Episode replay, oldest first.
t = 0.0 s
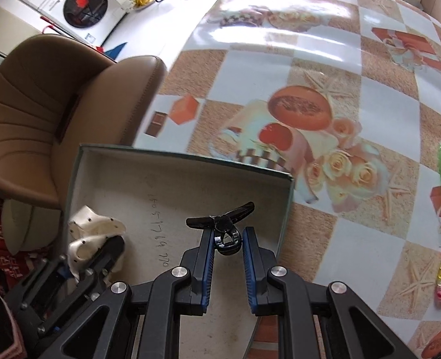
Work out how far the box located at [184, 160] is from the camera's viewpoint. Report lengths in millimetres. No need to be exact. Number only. 133
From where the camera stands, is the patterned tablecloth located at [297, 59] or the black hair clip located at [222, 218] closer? black hair clip
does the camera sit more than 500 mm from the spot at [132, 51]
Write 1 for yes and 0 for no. 1
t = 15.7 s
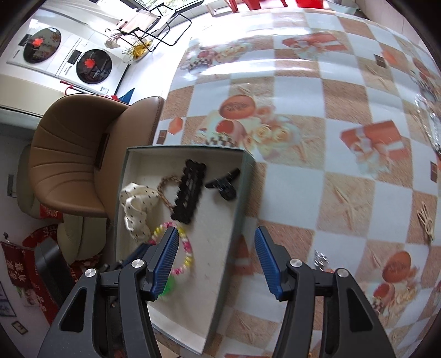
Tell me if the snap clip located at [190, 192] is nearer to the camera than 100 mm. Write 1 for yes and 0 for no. 0
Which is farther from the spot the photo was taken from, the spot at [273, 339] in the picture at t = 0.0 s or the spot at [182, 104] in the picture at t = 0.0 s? spot at [182, 104] in the picture at t = 0.0 s
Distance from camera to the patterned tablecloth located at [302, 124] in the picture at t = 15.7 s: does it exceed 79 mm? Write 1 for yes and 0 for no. 1
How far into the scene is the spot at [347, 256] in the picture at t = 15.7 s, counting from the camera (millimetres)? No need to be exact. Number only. 130
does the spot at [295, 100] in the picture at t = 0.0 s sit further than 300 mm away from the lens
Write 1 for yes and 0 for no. 0
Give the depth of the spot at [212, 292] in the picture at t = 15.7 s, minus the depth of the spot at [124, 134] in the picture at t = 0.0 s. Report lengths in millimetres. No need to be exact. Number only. -192
